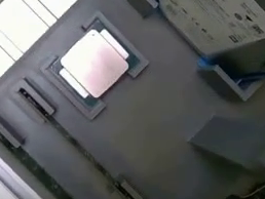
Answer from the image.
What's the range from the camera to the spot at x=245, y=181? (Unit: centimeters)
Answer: 34.5 cm
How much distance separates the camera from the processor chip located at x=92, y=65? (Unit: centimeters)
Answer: 31.0 cm
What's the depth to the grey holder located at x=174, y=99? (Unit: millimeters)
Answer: 336 mm
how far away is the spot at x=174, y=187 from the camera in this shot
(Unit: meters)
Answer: 0.337 m
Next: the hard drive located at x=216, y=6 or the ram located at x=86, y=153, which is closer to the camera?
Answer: The hard drive
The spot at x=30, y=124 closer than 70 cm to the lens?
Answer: Yes
